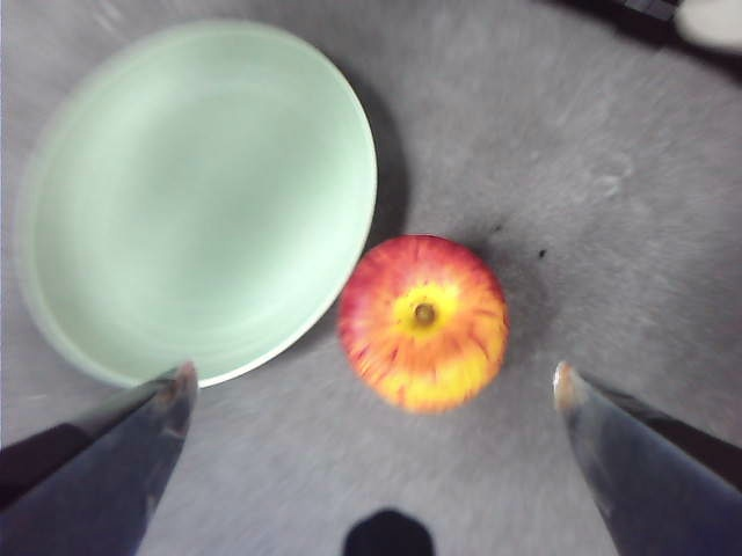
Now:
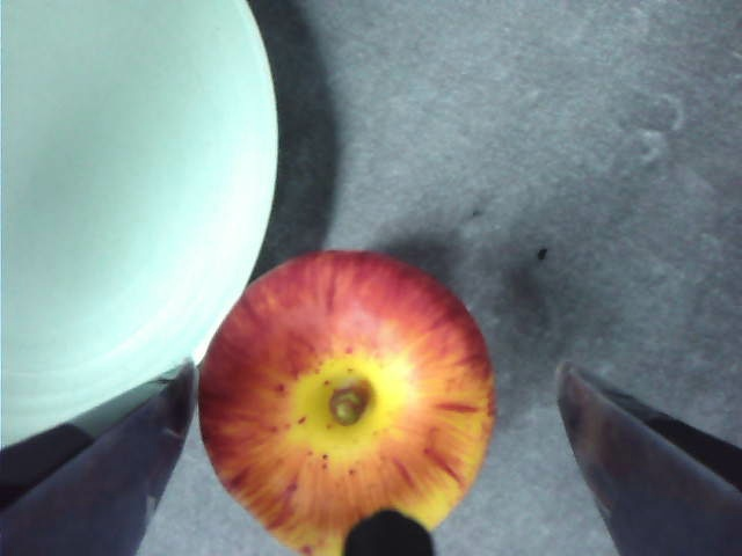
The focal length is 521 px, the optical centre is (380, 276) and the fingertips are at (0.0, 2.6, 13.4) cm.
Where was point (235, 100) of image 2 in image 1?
[349, 159]
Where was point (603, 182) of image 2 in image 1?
[580, 208]
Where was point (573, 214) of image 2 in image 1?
[561, 228]
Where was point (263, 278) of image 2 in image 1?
[377, 246]
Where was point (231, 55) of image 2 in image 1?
[348, 133]
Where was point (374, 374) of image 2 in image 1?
[439, 296]
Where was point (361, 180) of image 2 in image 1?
[423, 207]
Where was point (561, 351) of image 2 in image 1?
[555, 315]
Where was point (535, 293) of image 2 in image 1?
[537, 278]
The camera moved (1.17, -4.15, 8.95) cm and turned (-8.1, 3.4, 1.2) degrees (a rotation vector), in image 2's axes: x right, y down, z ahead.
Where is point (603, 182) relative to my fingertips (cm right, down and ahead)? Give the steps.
Same point in image 1: (580, 208)
Lens distortion: small
Without the rotation = (580, 208) rotated by (8.1, -3.4, -1.2) degrees = (548, 129)
Parallax in x = 548 - 603 = -55 px
Pixels from centre = 548 - 380 = 168 px
Depth = (focal length × move right - pixels from centre × move ahead) / parallax = (521 × 1.17 - 168 × 8.95) / (-55) = (609.57 - 1503.6) / (-55) = -894.03 / (-55) = 16.3 cm
Right of the camera = (x - centre x) × depth / focal length = (603 - 380) × 16.3 / 521 = 7.0 cm
Down from the camera = (y - centre y) × depth / focal length = (182 - 276) × 16.3 / 521 = -2.9 cm
Offset = (right, down, depth) - fingertips = (7.0, -2.9, 16.3) - (0.0, 2.6, 13.4) = (7.0, -5.5, 2.9) cm
Would the fingertips close on that exact spot? no
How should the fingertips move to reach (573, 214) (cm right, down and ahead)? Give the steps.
Same point in image 1: (561, 228)
Lens distortion: small
Without the rotation = (561, 228) rotated by (8.1, -3.4, -1.2) degrees = (529, 150)
Parallax in y = 150 - 214 = -64 px
Pixels from centre = 150 - 276 = -126 px
Depth = (focal length × move down - pixels from centre × move ahead) / parallax = (521 × (-4.15) - (-126) × 8.95) / (-64) = (-2162.15 - (-1127.7)) / (-64) = -1034.45 / (-64) = 16.2 cm
Right of the camera = (x - centre x) × depth / focal length = (573 - 380) × 16.2 / 521 = 6.0 cm
Down from the camera = (y - centre y) × depth / focal length = (214 - 276) × 16.2 / 521 = -1.9 cm
Offset = (right, down, depth) - fingertips = (6.0, -1.9, 16.2) - (0.0, 2.6, 13.4) = (6.0, -4.5, 2.8) cm
Would the fingertips close on that exact spot? no
